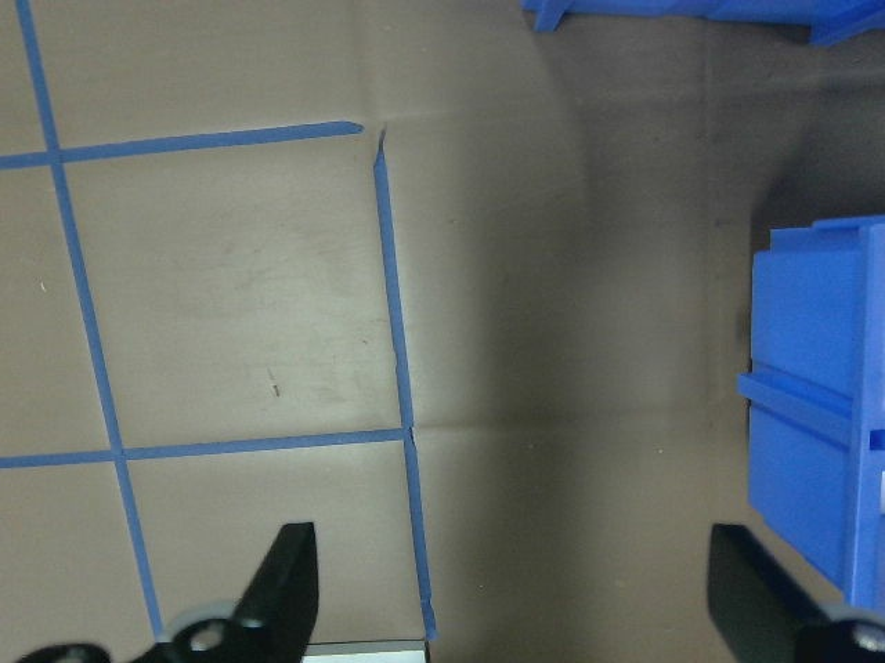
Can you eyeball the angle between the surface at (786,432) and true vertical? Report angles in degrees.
1°.
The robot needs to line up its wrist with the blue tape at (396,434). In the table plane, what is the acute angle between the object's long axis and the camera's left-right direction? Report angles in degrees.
5°.
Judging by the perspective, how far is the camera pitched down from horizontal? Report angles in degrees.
77°.
